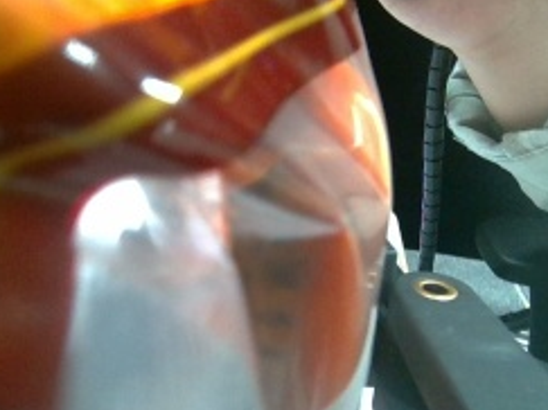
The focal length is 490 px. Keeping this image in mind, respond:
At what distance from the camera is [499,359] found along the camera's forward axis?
0.063 meters

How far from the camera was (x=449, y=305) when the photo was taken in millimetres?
74

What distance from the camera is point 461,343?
0.066 metres

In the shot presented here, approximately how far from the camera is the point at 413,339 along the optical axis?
6.8 cm

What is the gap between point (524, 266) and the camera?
0.357 meters

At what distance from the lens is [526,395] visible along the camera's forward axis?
5.7 cm
